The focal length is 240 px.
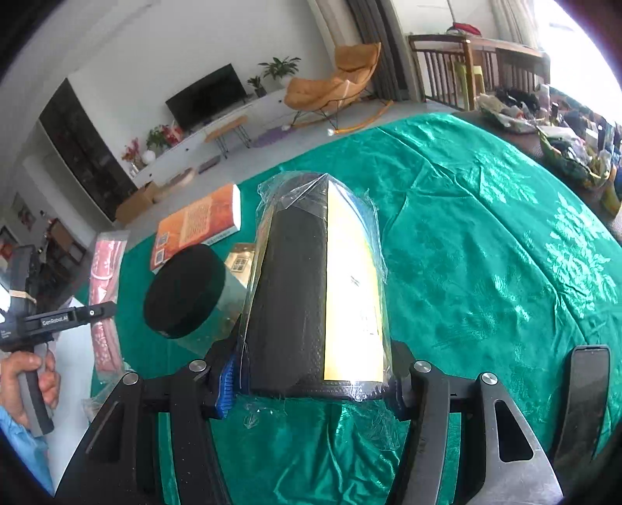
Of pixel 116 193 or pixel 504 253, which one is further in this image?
pixel 116 193

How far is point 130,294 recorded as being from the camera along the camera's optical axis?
409 mm

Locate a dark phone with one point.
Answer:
[583,400]

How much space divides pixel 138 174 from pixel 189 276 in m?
3.159

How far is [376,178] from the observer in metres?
0.356

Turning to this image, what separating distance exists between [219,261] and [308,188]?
0.329ft

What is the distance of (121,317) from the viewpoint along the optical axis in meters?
0.373

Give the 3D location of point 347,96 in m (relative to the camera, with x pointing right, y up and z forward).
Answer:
(0.294, 1.187, 1.472)

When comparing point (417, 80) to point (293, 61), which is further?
point (293, 61)

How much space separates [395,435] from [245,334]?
15.9cm

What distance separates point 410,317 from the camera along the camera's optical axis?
0.678ft

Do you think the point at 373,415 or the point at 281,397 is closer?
the point at 281,397

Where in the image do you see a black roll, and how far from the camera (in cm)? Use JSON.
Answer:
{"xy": [296, 295], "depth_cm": 8.3}

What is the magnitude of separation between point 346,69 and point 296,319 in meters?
2.341

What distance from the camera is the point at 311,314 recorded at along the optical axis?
0.259 feet

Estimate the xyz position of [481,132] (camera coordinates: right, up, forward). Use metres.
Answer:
(0.363, 0.262, 0.352)

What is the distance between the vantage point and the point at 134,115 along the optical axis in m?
1.944

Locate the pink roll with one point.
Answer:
[107,263]

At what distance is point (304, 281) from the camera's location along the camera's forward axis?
0.280ft

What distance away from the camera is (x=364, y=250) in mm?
100
